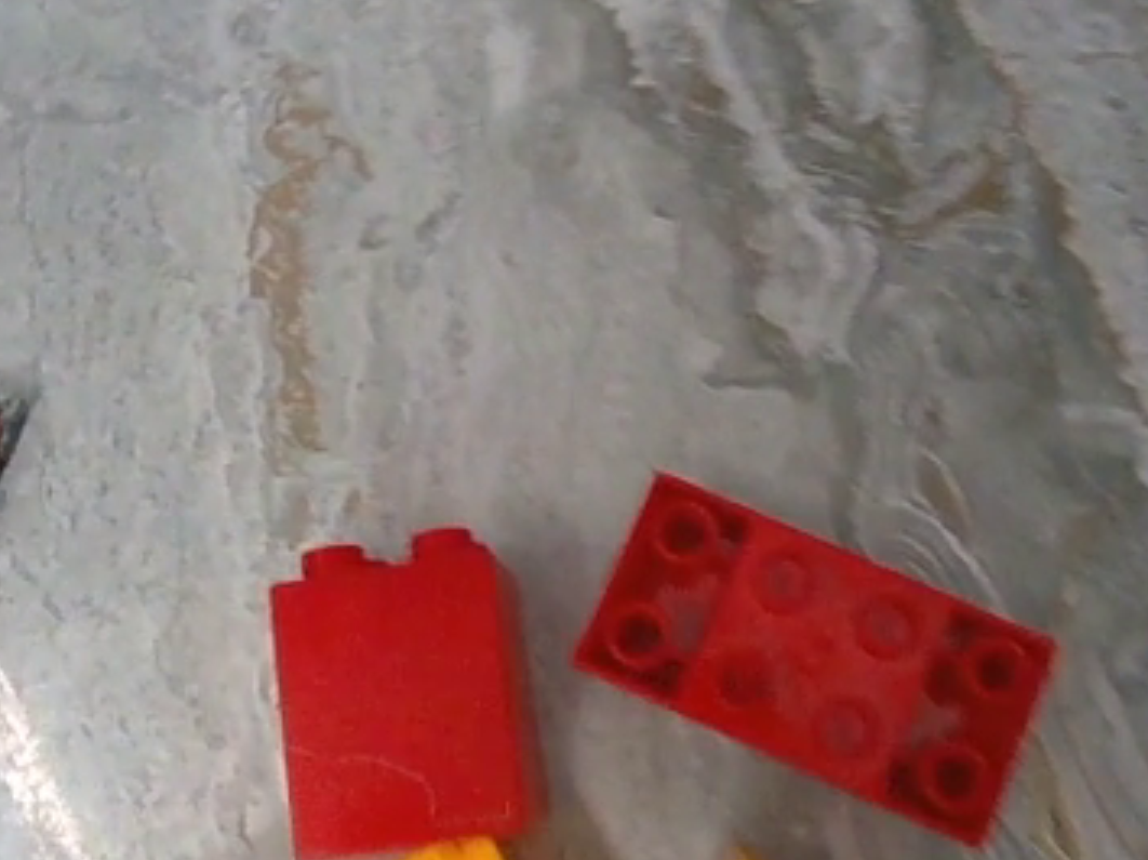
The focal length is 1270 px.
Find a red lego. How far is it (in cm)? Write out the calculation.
Position in the image: (770, 634)
Opposite edges: (613, 571), (1018, 745)
Span in pixels = sqrt((1018 - 613)^2 + (745 - 571)^2) = 441 px
Actual span ≈ 6.3 cm
Distance from the camera = focal length * actual span / span in pixels = 1270 * 6.3 / 441 = 18.1 cm
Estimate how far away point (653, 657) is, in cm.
18.1
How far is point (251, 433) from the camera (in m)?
0.213
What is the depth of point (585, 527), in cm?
20.7
